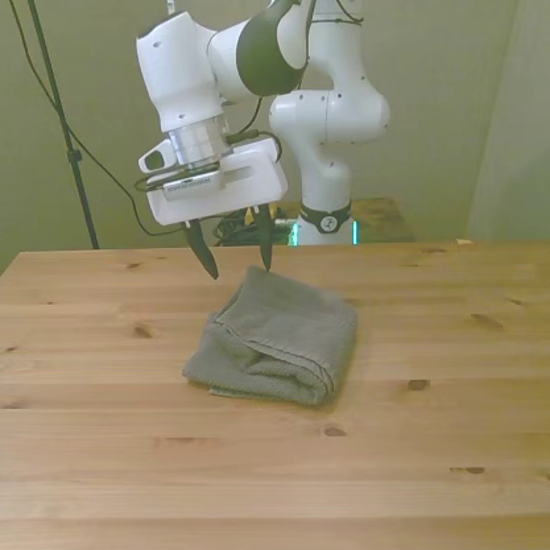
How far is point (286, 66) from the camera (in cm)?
63.9
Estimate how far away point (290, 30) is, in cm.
63.7
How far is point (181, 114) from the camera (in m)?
0.65
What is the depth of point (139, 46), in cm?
64.2
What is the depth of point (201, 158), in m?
0.67
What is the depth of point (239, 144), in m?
0.69
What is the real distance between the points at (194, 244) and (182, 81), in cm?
23.0
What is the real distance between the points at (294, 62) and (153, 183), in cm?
24.7
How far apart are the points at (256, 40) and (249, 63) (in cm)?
2.7
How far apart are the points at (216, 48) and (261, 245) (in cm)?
26.5
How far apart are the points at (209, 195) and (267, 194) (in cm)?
8.3
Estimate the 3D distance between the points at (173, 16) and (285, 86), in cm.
15.8
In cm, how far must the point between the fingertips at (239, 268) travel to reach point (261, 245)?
6.0
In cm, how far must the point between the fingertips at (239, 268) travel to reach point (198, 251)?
6.6
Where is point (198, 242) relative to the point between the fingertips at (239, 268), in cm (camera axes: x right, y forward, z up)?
-6.0, -1.2, 3.8
